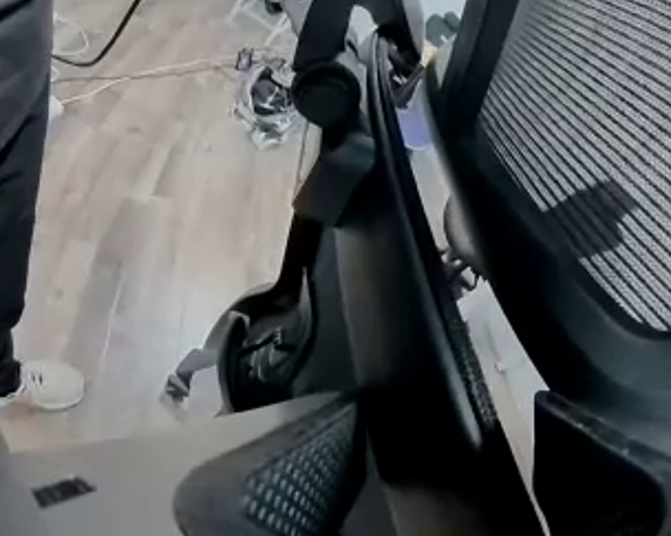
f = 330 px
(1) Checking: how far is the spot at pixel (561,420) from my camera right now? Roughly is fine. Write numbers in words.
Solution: seven centimetres
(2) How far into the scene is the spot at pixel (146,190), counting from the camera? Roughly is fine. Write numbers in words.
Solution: one hundred thirteen centimetres
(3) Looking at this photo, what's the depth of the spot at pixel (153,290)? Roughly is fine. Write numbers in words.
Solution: one hundred centimetres
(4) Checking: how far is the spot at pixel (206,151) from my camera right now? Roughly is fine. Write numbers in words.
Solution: one hundred thirty-five centimetres
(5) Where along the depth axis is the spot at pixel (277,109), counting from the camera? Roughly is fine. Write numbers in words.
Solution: one hundred fifty-nine centimetres
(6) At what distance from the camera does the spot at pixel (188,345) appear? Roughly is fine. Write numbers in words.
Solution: ninety-eight centimetres
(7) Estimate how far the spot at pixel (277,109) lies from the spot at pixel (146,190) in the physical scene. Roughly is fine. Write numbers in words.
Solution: seventy-seven centimetres
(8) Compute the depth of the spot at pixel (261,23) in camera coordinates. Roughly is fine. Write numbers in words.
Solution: two hundred six centimetres
